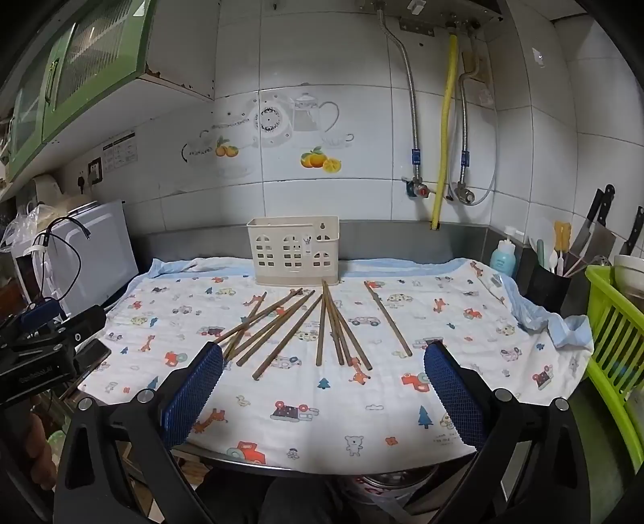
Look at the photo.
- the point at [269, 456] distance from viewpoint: 21.1 centimeters.
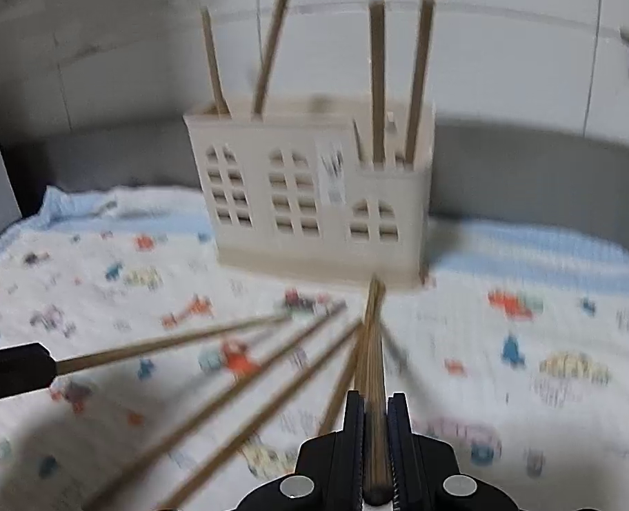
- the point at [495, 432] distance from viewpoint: 21.8 centimeters.
